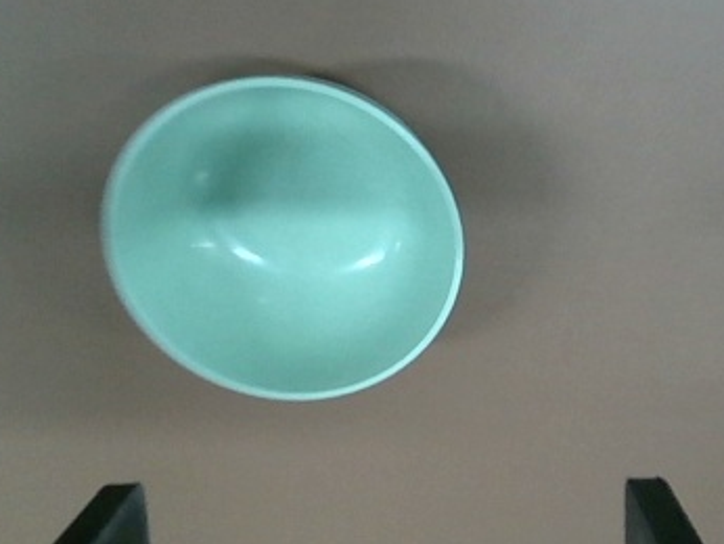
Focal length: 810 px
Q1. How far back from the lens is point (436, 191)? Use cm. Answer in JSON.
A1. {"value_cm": 30.8}

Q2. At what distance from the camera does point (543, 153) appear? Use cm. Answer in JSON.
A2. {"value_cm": 33.5}

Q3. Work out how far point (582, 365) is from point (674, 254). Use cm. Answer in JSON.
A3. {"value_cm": 7.1}

